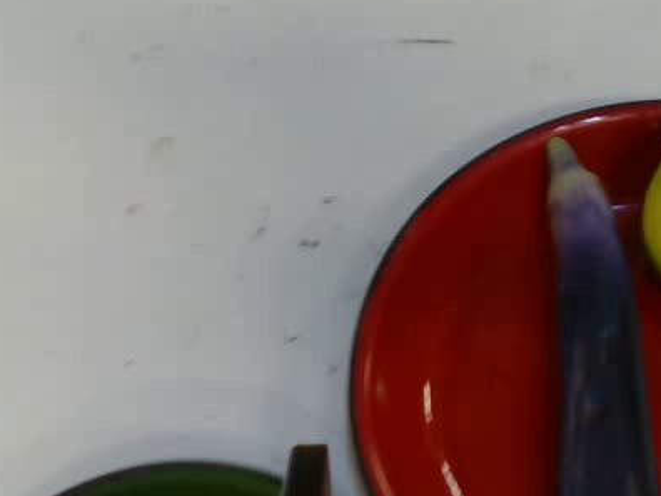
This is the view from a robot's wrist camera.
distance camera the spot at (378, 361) 40.8 centimetres
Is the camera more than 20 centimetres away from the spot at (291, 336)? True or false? true
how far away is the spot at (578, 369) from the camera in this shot 38.3 centimetres
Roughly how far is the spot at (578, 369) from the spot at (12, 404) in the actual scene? 25.9 centimetres
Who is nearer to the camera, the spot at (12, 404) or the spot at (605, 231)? the spot at (605, 231)
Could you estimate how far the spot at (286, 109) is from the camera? 51.8 centimetres
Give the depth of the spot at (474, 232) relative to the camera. 44.1 centimetres
